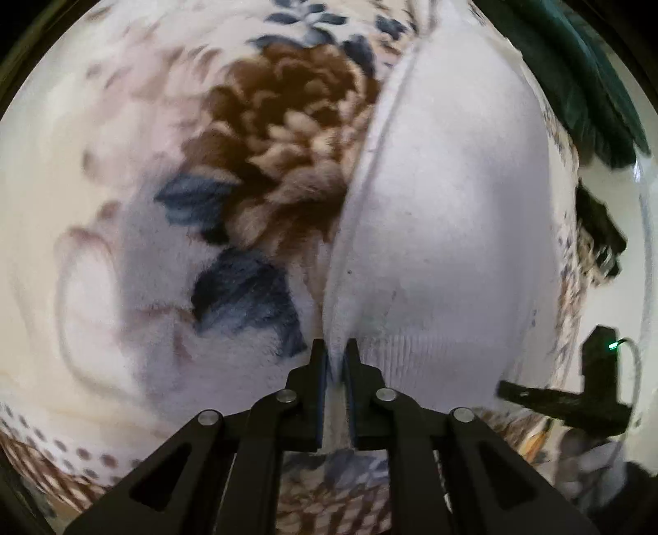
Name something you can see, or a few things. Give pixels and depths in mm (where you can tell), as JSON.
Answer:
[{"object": "white knitted garment", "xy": [444, 214], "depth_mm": 165}, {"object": "plush floral blanket", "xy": [123, 255], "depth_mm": 93}, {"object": "dark green cloth", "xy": [584, 91]}, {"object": "big brown flower", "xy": [288, 148], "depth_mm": 129}]

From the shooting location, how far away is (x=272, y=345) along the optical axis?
0.13 meters

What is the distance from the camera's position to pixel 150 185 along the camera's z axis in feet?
0.32

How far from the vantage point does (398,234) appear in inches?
5.95

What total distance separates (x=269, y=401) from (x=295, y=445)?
0.02 meters

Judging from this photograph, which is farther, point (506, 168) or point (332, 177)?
point (506, 168)

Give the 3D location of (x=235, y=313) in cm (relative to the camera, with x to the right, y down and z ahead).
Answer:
(-4.8, 1.8, 12.2)

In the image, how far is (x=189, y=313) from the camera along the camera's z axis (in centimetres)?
11.1

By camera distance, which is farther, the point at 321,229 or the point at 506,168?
the point at 506,168

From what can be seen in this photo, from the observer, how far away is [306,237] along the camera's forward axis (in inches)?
5.45

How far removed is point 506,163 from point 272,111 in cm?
23.2

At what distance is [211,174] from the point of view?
0.11m

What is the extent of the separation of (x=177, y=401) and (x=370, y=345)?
11.5 centimetres

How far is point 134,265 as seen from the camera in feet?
0.32

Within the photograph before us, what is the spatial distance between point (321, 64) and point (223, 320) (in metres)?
0.18

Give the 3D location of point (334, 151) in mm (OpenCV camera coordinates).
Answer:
(3, -76, 141)

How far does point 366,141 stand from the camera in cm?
14.6
